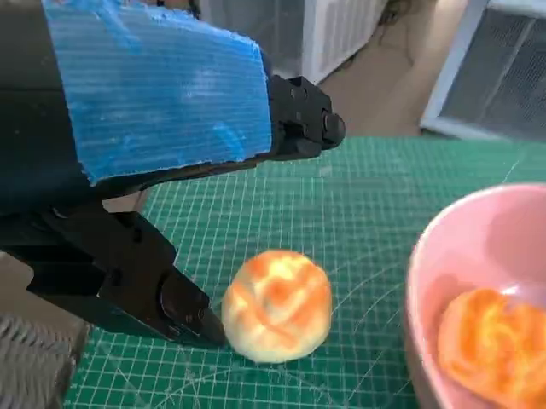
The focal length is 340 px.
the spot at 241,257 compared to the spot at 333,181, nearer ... the spot at 241,257
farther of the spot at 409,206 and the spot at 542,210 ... the spot at 409,206
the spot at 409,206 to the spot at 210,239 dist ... 0.198 m
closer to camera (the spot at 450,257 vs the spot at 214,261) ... the spot at 450,257
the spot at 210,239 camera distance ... 0.308 m
